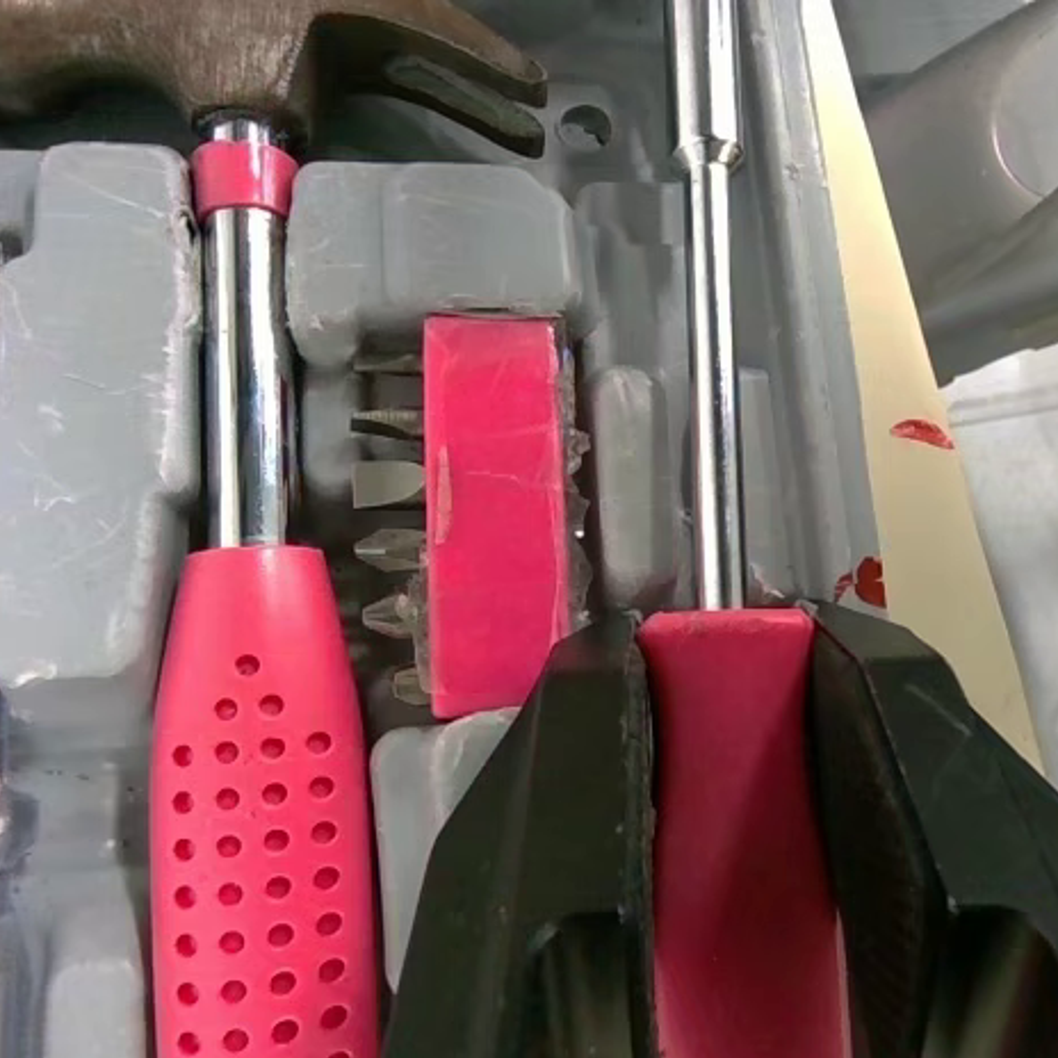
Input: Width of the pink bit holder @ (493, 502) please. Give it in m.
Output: 0.015 metres
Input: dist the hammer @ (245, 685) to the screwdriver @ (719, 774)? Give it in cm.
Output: 4.9 centimetres
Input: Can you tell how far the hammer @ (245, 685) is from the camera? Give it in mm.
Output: 90 millimetres
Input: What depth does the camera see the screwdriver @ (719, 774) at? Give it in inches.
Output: 3.4 inches
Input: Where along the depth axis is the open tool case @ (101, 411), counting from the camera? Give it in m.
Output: 0.097 metres
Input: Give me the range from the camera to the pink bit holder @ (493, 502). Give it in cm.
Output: 9.9 centimetres
